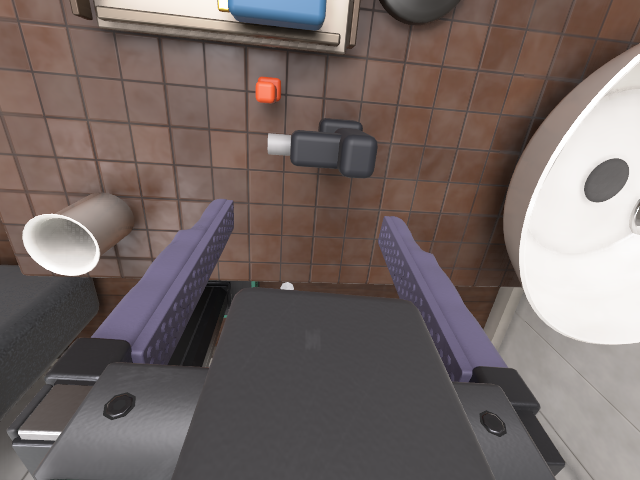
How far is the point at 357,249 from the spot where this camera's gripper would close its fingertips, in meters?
0.340

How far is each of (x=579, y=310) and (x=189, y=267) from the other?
60.7 cm

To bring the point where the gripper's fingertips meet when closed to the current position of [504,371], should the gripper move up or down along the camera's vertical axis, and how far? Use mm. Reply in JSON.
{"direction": "down", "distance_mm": 45}

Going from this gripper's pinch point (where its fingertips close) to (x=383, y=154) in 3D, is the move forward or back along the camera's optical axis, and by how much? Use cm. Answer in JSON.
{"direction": "forward", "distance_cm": 27.0}

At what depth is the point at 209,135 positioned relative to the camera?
1.338 ft

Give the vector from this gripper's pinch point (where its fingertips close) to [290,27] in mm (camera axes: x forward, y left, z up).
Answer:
(155, 25, 216)

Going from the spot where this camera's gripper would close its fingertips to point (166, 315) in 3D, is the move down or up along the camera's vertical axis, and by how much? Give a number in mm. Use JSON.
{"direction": "down", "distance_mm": 31}

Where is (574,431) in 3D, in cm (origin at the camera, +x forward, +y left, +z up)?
(120.4, -100.7, -75.7)

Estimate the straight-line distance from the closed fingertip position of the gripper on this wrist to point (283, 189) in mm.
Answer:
291

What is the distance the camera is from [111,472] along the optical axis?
44 mm

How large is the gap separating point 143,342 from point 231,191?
1.272ft

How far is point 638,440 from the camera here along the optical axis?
989mm

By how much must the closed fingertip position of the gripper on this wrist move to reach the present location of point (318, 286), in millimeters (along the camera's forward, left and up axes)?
(1301, 1, -235)

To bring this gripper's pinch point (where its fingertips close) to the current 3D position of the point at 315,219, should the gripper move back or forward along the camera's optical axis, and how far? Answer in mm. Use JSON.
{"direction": "forward", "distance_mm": 304}

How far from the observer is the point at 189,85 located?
381 millimetres

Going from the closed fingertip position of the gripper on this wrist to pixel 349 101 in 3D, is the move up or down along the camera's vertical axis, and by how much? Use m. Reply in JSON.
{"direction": "up", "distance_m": 0.174}

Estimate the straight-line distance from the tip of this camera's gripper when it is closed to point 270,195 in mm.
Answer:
295

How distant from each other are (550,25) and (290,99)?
0.343 m

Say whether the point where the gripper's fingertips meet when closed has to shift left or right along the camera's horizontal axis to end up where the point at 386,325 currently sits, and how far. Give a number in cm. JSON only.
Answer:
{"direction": "right", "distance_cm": 1.6}

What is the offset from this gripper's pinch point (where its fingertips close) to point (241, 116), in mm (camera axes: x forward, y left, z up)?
(233, 97, 153)
